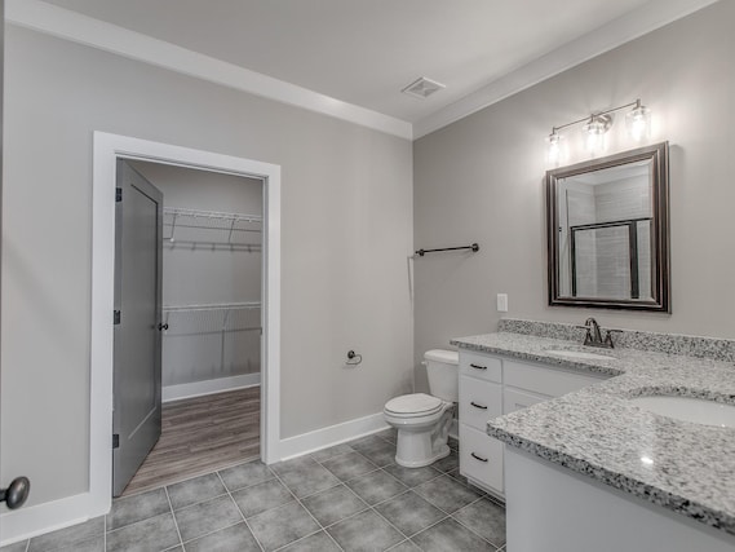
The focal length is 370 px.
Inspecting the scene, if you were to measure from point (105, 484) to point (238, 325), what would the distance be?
240 cm

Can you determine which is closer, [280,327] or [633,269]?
[633,269]

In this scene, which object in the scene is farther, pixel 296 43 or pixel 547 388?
pixel 296 43

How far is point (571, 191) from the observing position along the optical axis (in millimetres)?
2303

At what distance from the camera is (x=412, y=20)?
2076mm

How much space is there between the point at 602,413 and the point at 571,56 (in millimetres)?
2227

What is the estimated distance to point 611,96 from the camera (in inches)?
83.9

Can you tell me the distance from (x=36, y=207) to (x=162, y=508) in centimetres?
174

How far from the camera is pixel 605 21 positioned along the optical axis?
2.10m

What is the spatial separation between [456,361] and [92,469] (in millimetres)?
2284

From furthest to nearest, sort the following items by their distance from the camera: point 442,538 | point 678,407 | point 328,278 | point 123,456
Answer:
point 328,278, point 123,456, point 442,538, point 678,407

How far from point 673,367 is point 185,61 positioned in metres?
3.07

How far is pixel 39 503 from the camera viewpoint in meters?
1.88

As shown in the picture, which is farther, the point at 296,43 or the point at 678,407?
the point at 296,43

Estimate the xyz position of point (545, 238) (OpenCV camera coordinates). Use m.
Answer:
(1.15, -0.24, 2.43)

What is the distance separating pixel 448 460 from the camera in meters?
2.63

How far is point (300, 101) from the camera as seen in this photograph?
2.79 metres

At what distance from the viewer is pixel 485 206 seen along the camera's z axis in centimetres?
281

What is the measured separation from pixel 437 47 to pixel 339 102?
3.06 feet

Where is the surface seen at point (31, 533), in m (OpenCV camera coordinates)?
(-1.68, 1.29, 1.85)

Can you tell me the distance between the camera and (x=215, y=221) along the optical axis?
13.6 ft

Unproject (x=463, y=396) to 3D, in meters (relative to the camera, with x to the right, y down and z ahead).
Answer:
(0.60, 0.75, 2.34)

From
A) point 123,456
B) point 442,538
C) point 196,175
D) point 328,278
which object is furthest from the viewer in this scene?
point 196,175
